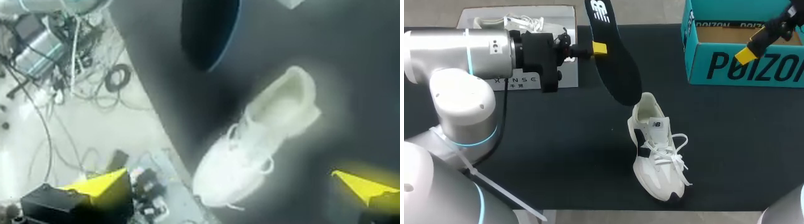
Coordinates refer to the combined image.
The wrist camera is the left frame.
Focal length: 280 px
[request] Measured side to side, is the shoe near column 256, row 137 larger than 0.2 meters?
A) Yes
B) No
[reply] B) No
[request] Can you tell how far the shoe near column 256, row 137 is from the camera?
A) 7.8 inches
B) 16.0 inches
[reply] B) 16.0 inches
